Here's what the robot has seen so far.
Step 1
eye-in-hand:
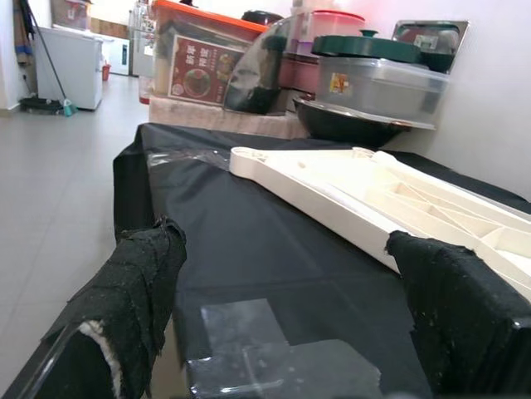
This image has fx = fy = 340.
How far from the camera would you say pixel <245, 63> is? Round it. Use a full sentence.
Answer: From the viewpoint of this photo, pixel <245, 63> is 107 centimetres away.
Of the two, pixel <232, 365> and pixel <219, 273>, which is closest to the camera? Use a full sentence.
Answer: Of pixel <232, 365> and pixel <219, 273>, the shallower in depth is pixel <232, 365>.
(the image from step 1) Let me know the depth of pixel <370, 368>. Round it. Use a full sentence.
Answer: Pixel <370, 368> lies at roughly 23 centimetres from the camera.
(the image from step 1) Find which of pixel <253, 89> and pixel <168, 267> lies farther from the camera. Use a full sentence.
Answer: Of the two, pixel <253, 89> and pixel <168, 267>, the farther is pixel <253, 89>.
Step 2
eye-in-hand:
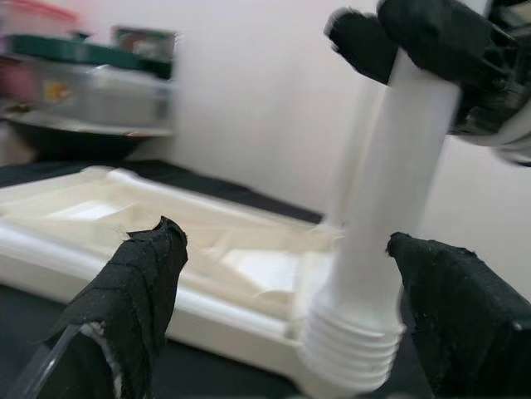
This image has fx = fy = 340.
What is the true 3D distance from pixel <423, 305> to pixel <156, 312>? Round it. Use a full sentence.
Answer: The real-world distance between pixel <423, 305> and pixel <156, 312> is approximately 7 centimetres.
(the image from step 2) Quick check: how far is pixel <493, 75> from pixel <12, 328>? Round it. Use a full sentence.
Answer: Taking depth into account, pixel <493, 75> and pixel <12, 328> are 39 centimetres apart.
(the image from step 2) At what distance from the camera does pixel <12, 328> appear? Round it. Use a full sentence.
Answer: Pixel <12, 328> has a depth from the camera of 29 centimetres.
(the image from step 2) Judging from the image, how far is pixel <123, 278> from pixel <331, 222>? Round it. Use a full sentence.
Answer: The distance separating pixel <123, 278> and pixel <331, 222> is roughly 53 centimetres.
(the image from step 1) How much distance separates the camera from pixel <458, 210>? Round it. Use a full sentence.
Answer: The camera is separated from pixel <458, 210> by 50 centimetres.
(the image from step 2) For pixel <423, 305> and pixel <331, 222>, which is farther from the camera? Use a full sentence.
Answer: Comparing pixel <331, 222> and pixel <423, 305>, the more distant object is pixel <331, 222>.
